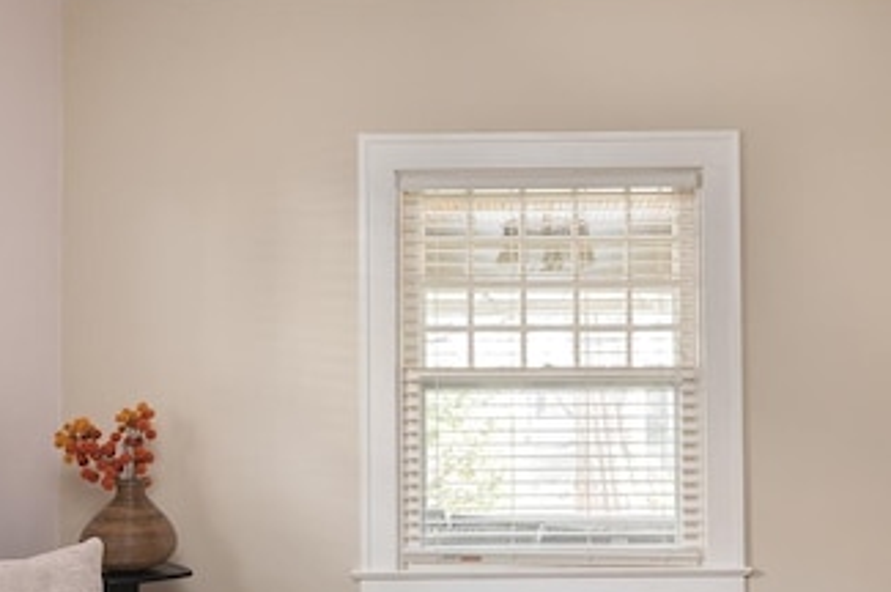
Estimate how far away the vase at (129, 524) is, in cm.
314.3
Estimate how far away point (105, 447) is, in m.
3.174
